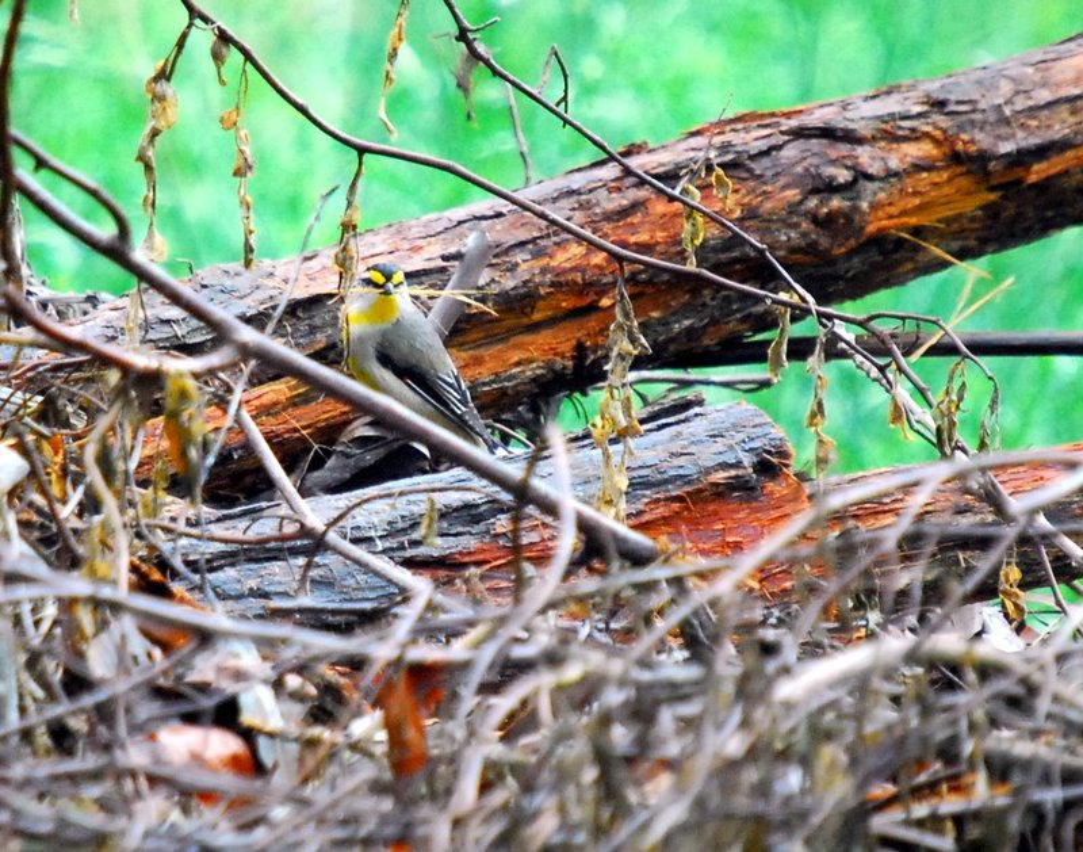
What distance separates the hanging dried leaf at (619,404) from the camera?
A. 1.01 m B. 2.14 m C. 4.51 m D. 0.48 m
A.

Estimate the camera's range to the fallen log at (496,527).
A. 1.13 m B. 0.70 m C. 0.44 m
A.

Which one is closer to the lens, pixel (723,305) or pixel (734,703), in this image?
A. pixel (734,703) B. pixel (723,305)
A.

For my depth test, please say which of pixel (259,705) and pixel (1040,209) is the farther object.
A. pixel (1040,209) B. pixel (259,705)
A.

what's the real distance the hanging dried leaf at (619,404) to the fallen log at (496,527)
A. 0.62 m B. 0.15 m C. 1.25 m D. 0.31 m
B.

